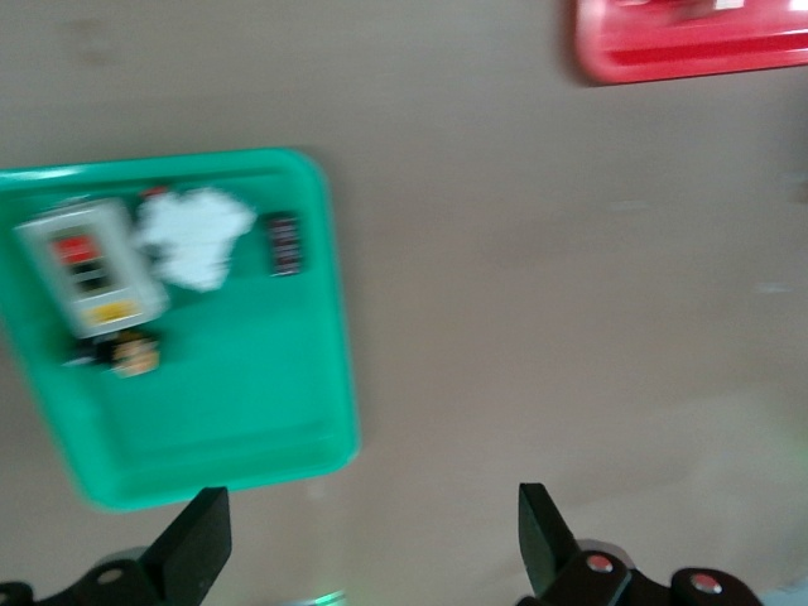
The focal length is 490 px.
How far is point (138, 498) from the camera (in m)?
0.485
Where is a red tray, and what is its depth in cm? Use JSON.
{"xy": [629, 41], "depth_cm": 42.1}
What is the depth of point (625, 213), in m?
0.501
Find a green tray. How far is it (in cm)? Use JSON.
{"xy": [245, 407], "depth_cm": 49.8}
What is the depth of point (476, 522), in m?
0.644
